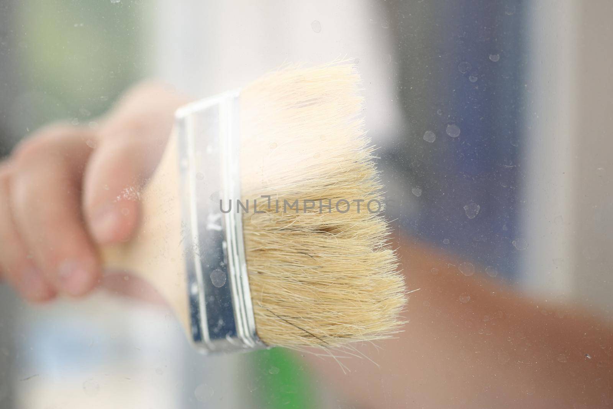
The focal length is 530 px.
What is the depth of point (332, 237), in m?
0.150
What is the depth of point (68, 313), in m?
0.164
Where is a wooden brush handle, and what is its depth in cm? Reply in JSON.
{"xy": [156, 238], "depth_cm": 15.7}
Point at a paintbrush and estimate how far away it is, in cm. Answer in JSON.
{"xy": [269, 219], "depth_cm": 14.8}
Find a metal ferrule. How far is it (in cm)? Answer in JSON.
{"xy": [214, 225], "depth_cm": 14.9}
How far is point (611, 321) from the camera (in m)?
0.168
